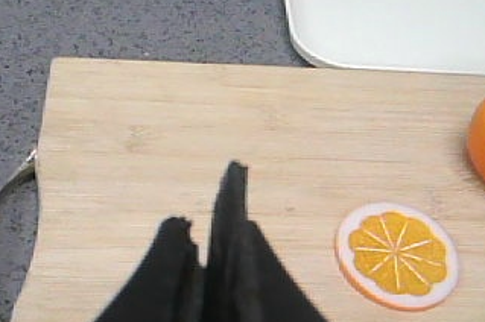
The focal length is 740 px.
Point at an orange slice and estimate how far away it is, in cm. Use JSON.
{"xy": [396, 254], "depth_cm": 34.8}
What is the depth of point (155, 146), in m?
0.381
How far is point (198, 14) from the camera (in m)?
0.487
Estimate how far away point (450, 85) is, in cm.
44.4
